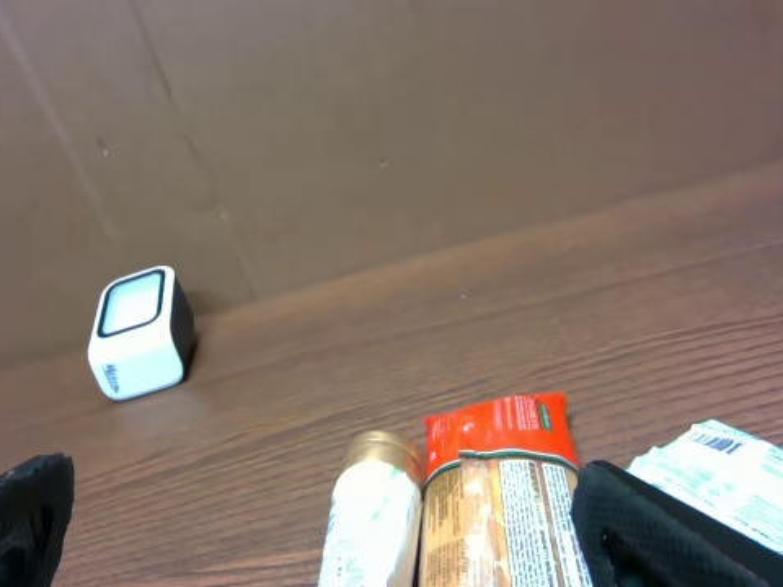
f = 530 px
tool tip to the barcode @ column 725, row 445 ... 27 cm.
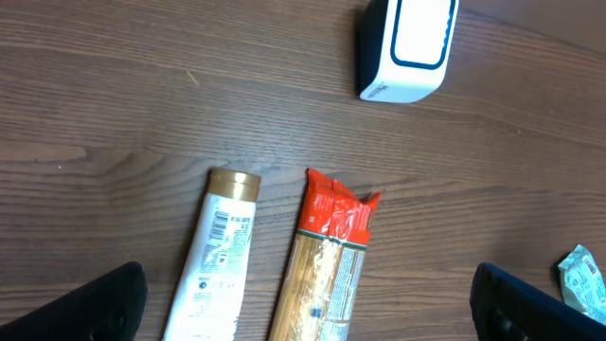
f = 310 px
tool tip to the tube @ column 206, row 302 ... 23 cm.
